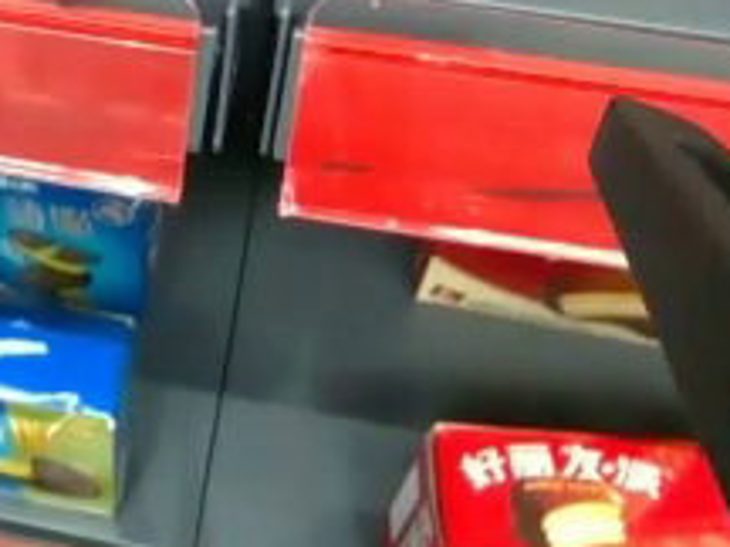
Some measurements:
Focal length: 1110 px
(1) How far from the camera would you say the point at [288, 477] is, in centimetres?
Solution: 59.1 cm
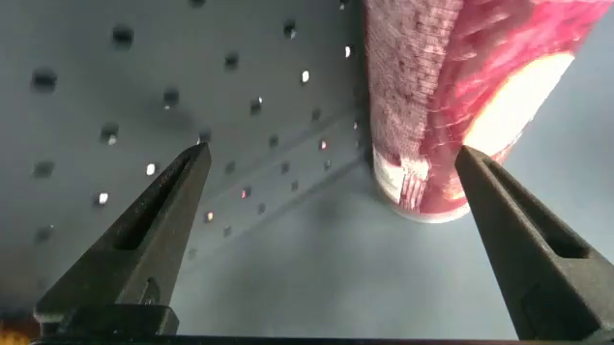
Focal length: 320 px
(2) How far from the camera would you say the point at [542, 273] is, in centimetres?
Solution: 7.7 cm
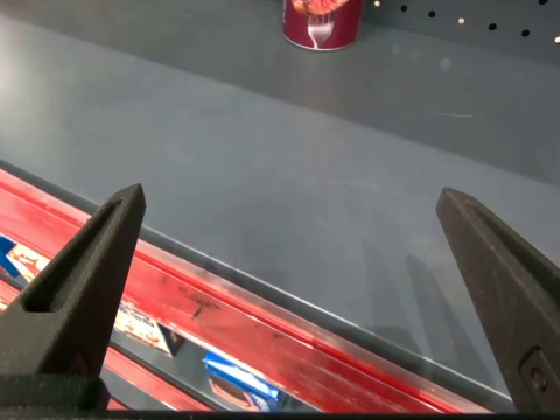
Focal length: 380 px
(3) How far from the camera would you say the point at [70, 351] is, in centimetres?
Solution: 7.2 cm
